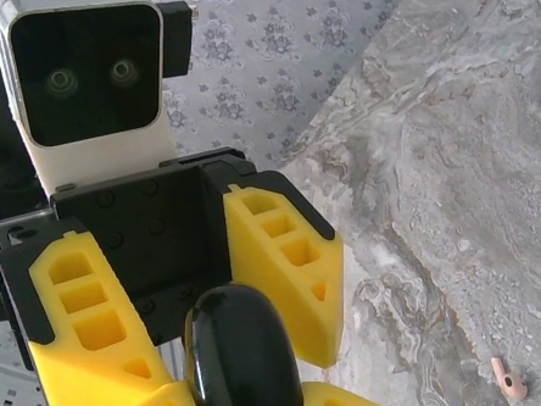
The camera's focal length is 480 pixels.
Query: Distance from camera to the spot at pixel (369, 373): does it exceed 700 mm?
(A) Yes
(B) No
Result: B
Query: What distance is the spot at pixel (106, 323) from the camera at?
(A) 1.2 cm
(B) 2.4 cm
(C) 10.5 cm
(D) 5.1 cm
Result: C
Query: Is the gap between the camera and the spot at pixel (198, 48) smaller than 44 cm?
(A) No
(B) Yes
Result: A
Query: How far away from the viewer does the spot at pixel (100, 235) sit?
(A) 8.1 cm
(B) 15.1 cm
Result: B
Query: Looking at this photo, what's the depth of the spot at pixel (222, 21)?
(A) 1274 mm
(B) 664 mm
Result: B
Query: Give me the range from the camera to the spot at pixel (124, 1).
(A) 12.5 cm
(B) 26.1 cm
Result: A
